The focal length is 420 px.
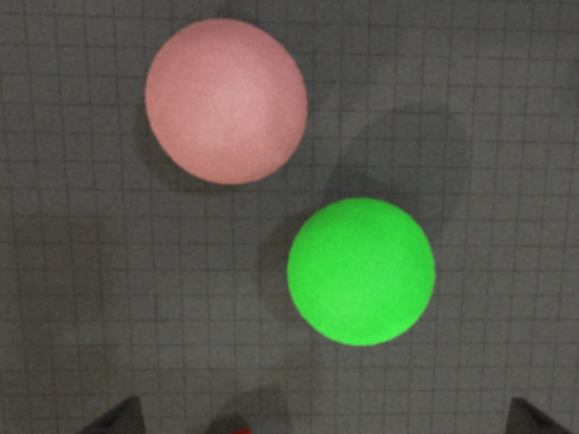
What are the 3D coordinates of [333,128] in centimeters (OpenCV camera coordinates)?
(2.0, -3.9, 18.7)

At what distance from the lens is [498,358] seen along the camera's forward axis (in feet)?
0.630

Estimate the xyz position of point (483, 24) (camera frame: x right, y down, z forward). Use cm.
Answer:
(8.5, -8.3, 18.1)

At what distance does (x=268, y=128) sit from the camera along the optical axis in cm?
13.9

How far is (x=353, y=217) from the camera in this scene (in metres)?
0.144

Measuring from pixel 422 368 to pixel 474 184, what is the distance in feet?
0.296

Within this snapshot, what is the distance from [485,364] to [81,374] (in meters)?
0.190

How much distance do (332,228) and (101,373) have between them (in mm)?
135

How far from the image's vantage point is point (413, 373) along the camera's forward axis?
0.194 metres

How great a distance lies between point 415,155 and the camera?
7.34 inches

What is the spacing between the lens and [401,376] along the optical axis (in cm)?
19.5

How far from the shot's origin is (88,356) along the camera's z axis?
0.657 ft

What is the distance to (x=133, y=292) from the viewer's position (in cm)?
19.7

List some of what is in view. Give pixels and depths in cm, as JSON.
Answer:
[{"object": "ball", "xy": [361, 270], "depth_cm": 13.5}]
